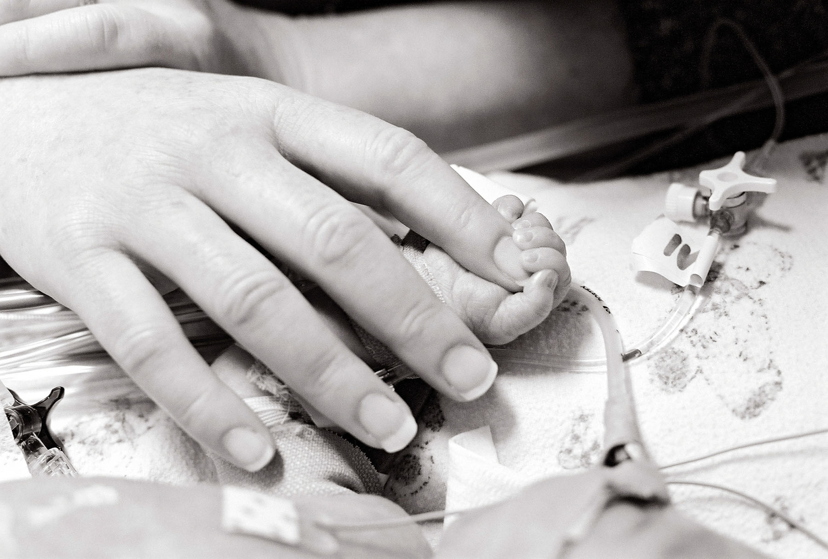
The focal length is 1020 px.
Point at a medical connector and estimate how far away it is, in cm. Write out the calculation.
Position in the image: (718, 196)
Edges: (665, 210), (776, 181)
Apparent size = √((776 - 665)² + (210 - 181)²) = 115 px
True size ≈ 3.4 cm
Distance from the camera = focal length × true size / apparent size = 1020 × 3.4 / 115 = 30.2 cm
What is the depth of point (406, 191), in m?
0.274
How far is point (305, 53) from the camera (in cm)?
39.0
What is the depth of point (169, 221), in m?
0.262
